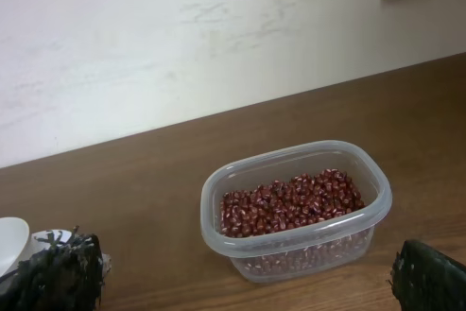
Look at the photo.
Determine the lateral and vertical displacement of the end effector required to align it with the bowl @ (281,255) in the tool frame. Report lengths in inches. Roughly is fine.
Right by 1 inch; down by 5 inches
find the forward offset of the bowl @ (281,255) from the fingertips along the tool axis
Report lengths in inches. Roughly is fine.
4 inches
